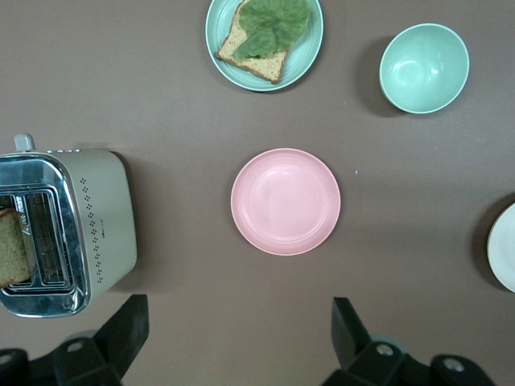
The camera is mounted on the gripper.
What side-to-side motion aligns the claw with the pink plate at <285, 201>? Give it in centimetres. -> 5.7 cm right.
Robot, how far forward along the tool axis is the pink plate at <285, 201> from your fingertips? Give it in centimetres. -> Approximately 43.0 cm.
